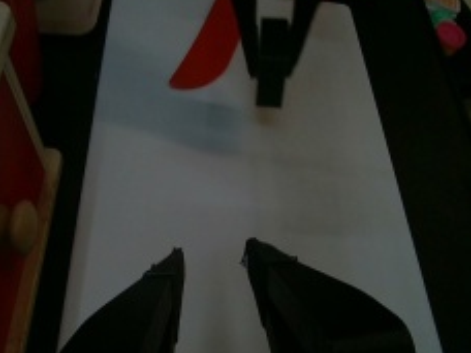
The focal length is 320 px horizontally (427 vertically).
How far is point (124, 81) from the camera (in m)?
0.294
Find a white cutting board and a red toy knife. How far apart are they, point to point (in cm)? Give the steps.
White cutting board: at (213, 178), depth ≈ 26.8 cm
Red toy knife: at (203, 48), depth ≈ 32.0 cm
Gap in the image plane ≈ 10.3 cm
Depth gap = 32.0 − 26.8 = 5.2 cm
Distance = √(gap in the image plane² + depth gap²) = √(10.3² + 5.2²) = 11.5 cm
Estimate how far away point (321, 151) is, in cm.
29.3
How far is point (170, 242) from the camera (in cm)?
24.4
